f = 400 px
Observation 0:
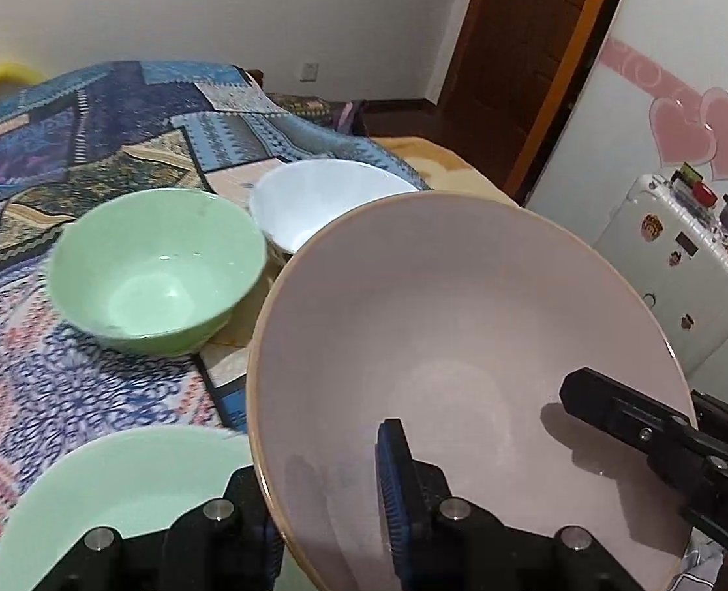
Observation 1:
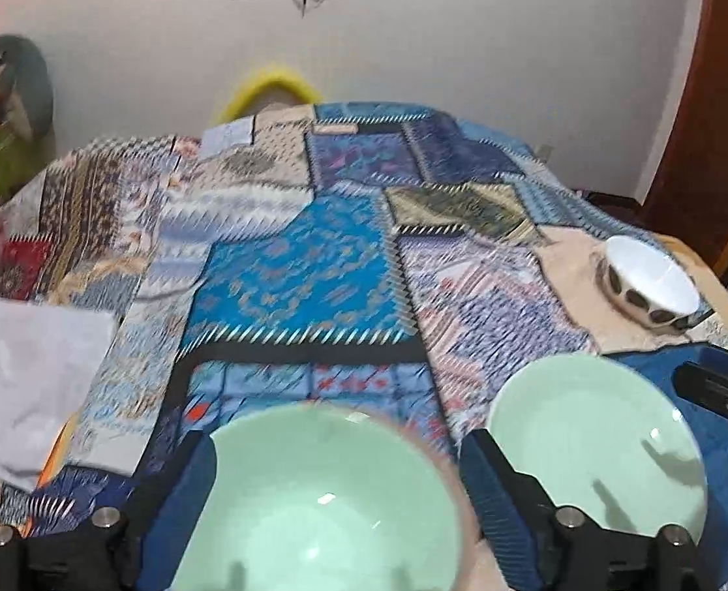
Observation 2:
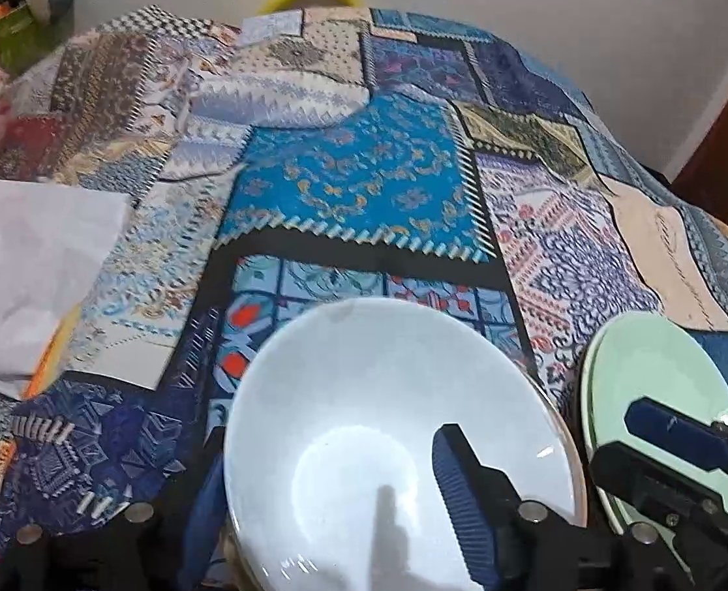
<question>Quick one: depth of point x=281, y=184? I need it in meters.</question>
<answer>Looks like 0.297 m.</answer>
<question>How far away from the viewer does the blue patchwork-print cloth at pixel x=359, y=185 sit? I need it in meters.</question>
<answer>About 0.319 m.</answer>
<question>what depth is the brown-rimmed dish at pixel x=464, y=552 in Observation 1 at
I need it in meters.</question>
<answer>About 0.159 m from the camera.</answer>
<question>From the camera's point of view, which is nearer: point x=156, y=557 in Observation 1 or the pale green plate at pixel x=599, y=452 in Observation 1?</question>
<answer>The closer one is point x=156, y=557 in Observation 1.</answer>
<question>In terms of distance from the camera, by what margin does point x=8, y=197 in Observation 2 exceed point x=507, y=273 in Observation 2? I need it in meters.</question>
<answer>That's about 0.069 m.</answer>
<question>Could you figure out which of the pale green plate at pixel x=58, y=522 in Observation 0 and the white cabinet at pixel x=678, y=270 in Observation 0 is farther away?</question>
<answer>The more distant is the white cabinet.</answer>
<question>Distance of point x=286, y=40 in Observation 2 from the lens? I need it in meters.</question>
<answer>0.601 m, roughly.</answer>
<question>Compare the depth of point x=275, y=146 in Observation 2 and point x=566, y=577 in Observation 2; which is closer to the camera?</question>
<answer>Pretty sure it's point x=566, y=577 in Observation 2.</answer>
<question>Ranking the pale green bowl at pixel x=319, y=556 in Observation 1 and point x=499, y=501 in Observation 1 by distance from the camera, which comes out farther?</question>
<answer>The pale green bowl at pixel x=319, y=556 in Observation 1, by depth.</answer>
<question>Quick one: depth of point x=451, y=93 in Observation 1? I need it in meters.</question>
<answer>Maybe 1.510 m.</answer>
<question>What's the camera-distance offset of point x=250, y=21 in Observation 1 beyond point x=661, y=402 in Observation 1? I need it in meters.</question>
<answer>About 0.896 m further away.</answer>
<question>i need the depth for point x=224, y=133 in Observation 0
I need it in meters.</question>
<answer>It's 0.466 m away.</answer>
